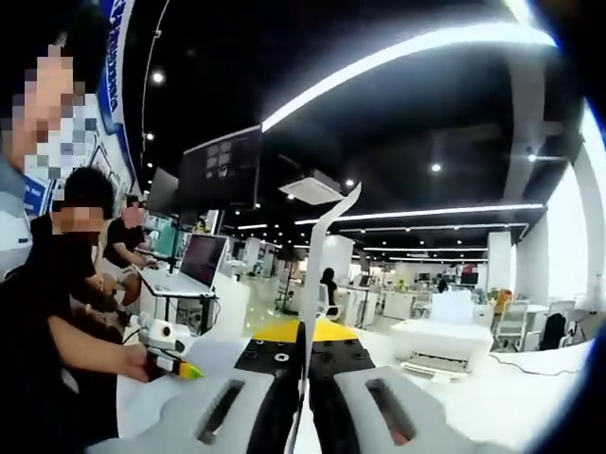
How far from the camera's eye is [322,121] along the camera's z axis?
237.3 centimetres

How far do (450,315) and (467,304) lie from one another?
0.10 m

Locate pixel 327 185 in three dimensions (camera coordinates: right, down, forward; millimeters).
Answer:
(413, -778, 3416)

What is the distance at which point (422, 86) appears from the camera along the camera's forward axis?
144.6 cm

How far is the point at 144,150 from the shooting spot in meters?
3.27

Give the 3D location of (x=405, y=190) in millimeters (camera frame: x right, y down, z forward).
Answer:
(1991, -775, 3477)

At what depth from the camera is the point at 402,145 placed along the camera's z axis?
7.953ft

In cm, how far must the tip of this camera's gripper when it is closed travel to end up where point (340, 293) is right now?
354.6

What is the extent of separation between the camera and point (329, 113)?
220.6cm

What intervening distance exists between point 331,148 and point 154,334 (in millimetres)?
3077

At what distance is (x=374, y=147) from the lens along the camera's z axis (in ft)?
8.62

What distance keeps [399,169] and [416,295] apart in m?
3.69

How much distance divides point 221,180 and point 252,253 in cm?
460.1

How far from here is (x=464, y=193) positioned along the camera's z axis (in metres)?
2.96

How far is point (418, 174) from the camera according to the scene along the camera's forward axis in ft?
9.65

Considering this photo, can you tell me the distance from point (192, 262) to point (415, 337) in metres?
1.02

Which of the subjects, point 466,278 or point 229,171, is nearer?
point 229,171

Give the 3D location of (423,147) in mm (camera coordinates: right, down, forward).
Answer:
(1739, -1207, 2327)

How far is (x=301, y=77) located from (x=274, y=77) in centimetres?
31.6

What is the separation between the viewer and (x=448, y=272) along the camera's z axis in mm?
4817

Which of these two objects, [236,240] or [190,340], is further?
[236,240]

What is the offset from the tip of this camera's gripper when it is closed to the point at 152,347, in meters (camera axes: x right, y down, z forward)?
(-0.304, 0.173, 0.125)

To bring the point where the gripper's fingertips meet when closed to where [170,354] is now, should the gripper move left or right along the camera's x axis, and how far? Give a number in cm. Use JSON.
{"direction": "left", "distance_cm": 27.6}

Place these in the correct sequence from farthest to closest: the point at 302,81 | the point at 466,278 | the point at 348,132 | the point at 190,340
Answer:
the point at 466,278, the point at 348,132, the point at 302,81, the point at 190,340

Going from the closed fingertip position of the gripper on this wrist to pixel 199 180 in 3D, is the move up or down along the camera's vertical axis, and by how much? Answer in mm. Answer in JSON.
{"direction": "up", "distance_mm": 307}

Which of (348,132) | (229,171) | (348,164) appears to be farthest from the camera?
(348,164)
